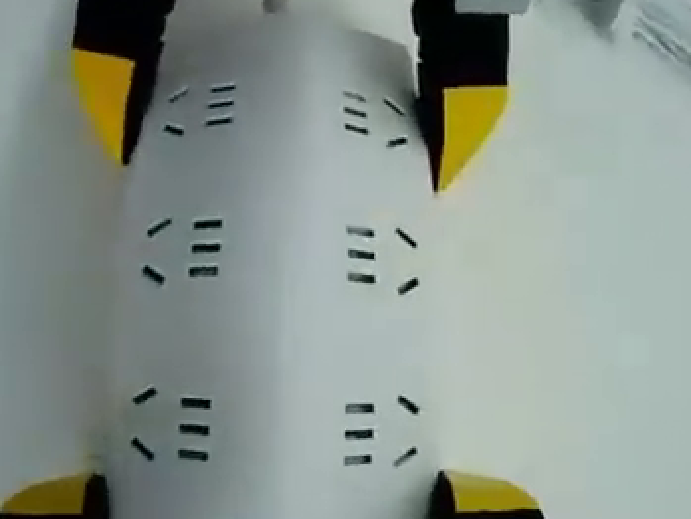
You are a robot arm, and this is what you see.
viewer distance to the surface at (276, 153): 10.9 cm
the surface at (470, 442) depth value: 12.6 cm
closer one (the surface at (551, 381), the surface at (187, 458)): the surface at (187, 458)
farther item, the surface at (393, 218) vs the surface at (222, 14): the surface at (222, 14)
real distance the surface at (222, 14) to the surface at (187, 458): 17.5 cm
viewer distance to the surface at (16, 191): 12.0 cm
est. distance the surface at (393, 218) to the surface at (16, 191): 13.5 cm
